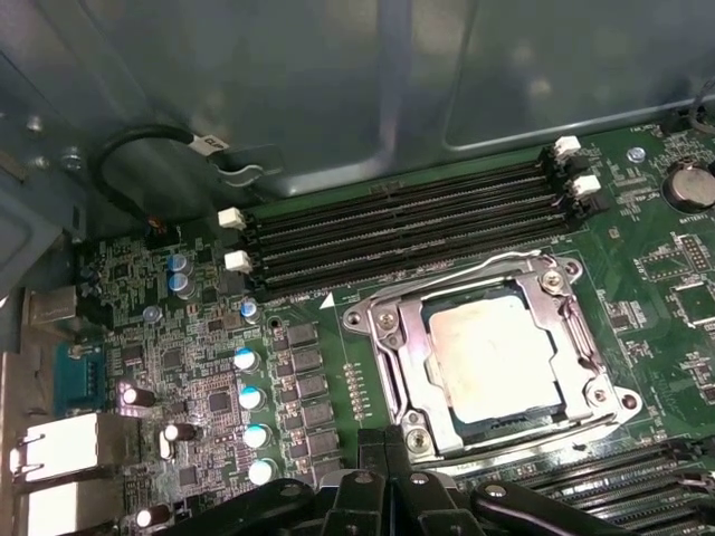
Could you check which is nearer to the camera, point (28, 163) or the cpu cover at (393, 347)?
Answer:
point (28, 163)
What's the depth of the green motherboard at (325, 370) in this frame? (in cm)
Answer:
17.5
I'm trying to figure out if point (455, 391) or point (502, 233) is closer to the camera. Which?
Answer:
point (455, 391)
